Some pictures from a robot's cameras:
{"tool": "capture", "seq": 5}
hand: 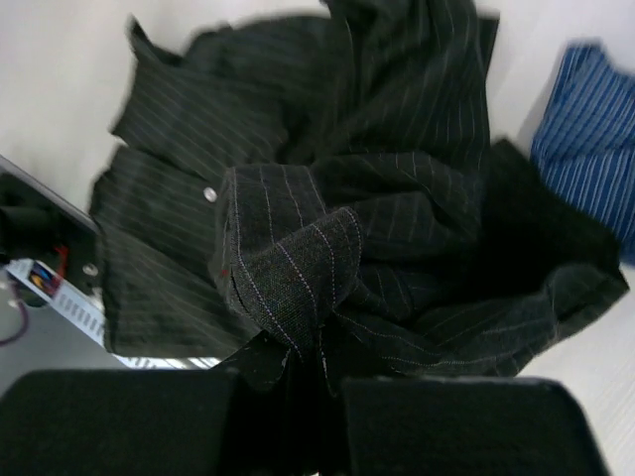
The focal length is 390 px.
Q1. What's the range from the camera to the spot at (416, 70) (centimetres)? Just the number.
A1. 29.8

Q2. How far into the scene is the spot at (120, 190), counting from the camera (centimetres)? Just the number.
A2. 41.9

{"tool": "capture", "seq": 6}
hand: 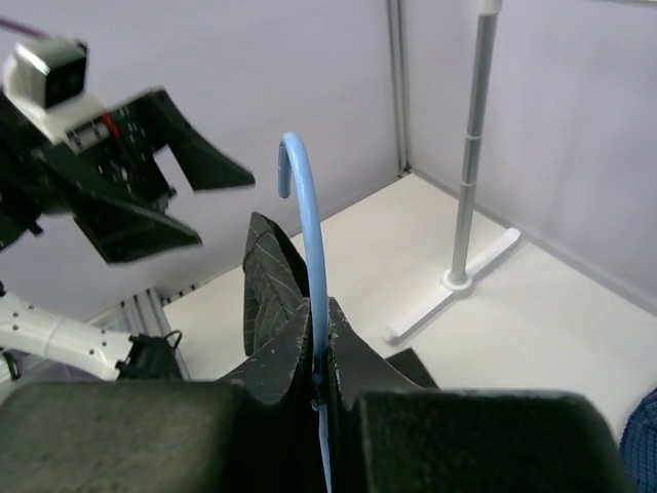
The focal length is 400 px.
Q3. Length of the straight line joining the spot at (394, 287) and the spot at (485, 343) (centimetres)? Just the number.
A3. 20.0

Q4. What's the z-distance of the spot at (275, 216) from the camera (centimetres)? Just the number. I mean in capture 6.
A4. 99.5

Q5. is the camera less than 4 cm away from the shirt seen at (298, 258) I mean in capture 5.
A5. No

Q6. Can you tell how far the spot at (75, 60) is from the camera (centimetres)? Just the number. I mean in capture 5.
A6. 45.8

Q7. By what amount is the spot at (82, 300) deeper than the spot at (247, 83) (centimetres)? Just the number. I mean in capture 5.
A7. 12.7

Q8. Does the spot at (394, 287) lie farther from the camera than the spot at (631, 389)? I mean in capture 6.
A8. Yes

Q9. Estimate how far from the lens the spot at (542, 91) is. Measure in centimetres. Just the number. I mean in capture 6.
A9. 68.1

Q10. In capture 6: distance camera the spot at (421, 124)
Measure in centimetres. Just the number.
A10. 99.8

